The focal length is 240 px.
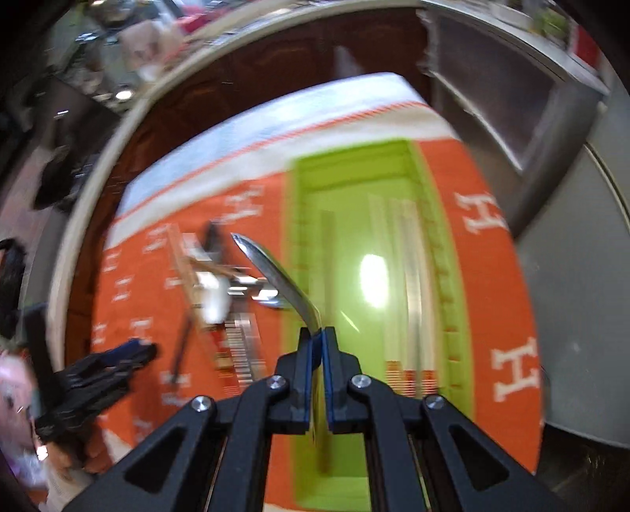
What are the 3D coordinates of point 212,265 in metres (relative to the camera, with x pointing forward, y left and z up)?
(0.233, 0.106, 0.006)

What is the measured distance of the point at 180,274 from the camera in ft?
0.887

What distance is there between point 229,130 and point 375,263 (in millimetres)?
366

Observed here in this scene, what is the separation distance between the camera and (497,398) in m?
0.132

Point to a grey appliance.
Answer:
(570,295)

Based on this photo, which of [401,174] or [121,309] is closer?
[401,174]

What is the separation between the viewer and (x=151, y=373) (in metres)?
0.237

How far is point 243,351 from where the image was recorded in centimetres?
21.0

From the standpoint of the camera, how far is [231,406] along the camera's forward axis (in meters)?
0.072

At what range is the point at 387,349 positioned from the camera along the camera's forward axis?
17.4cm

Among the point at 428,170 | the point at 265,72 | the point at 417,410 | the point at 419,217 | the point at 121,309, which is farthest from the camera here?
the point at 265,72

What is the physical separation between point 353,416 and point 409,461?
28 mm

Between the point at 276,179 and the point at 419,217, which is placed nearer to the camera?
the point at 419,217

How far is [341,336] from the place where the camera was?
0.189 meters

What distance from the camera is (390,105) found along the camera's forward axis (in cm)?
26.0

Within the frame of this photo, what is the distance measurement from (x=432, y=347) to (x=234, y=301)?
0.181m

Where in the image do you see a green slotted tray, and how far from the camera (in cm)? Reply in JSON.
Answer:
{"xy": [347, 220], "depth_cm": 22.3}

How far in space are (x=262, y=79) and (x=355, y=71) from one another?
0.338 meters

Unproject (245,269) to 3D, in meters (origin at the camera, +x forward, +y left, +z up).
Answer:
(0.237, 0.071, 0.002)
